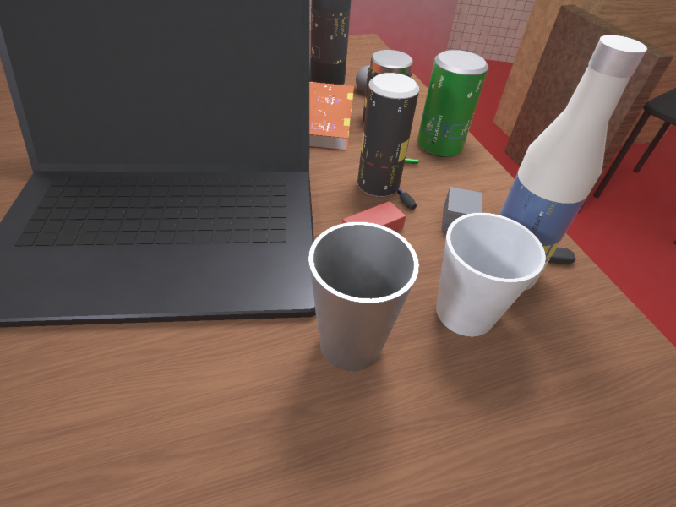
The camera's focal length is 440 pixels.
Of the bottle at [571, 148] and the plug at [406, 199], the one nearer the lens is the bottle.
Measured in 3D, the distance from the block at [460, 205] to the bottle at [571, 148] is 15.8 cm.
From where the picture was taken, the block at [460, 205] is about 48.6 cm away.
